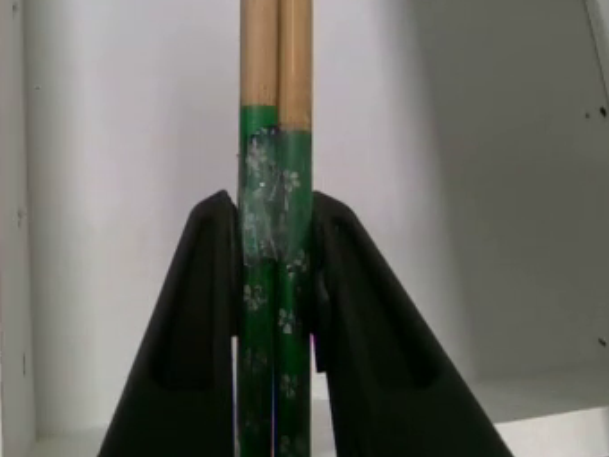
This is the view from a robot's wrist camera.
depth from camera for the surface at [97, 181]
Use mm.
The estimated depth of the surface at [97, 181] from the camera is 317 mm.
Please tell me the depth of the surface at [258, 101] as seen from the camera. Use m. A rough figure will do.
Measured from the camera, the surface at [258, 101] is 0.11 m away.
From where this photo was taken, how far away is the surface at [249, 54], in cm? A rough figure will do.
The surface at [249, 54] has a depth from the camera of 11 cm.
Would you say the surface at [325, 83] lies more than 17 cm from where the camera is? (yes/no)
yes
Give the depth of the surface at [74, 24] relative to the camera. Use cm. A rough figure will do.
In this image, the depth of the surface at [74, 24] is roughly 33 cm.
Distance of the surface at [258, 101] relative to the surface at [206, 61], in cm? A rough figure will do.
As the crow flies, the surface at [206, 61] to the surface at [258, 101] is 26 cm.
